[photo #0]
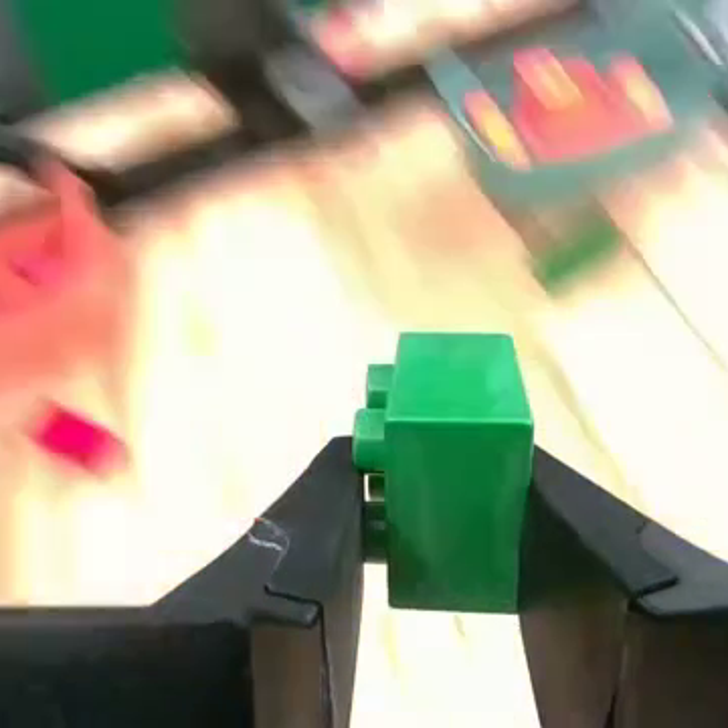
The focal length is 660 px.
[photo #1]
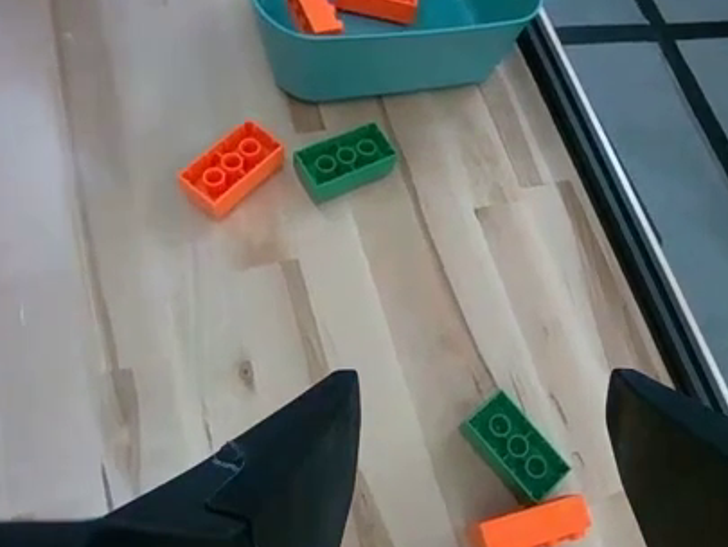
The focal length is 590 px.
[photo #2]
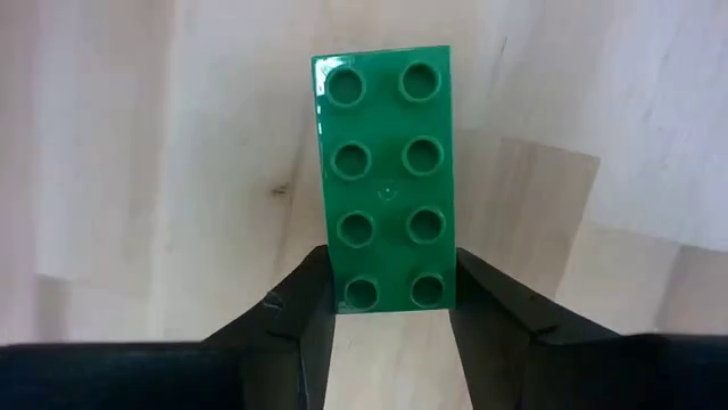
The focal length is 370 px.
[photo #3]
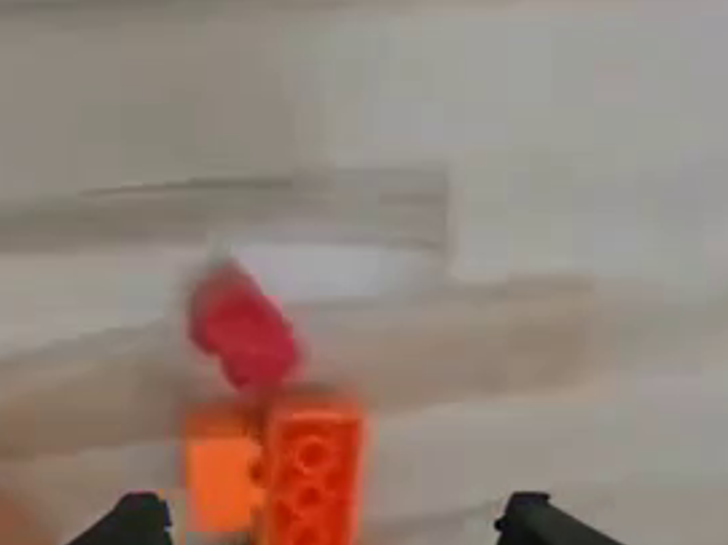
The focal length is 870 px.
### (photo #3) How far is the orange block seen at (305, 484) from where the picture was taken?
I'd estimate 28.9 centimetres.

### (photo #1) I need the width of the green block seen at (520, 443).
Looks like 3.5 centimetres.

